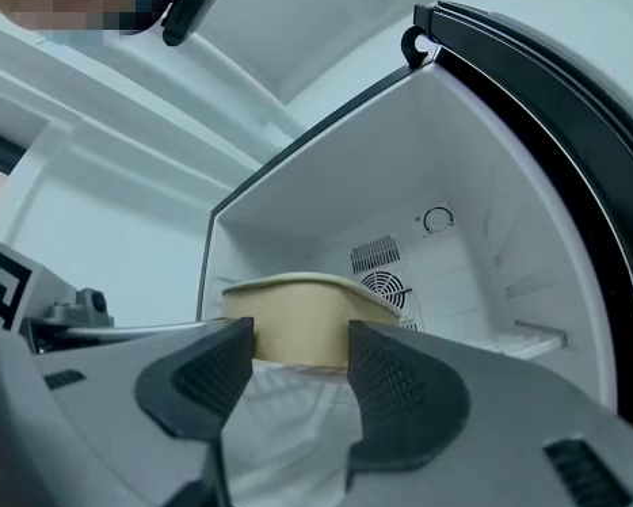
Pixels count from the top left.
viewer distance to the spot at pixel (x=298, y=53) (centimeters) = 129.1
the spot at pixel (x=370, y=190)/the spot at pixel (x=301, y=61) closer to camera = spot at pixel (x=370, y=190)
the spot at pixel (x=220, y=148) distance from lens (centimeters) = 91.8
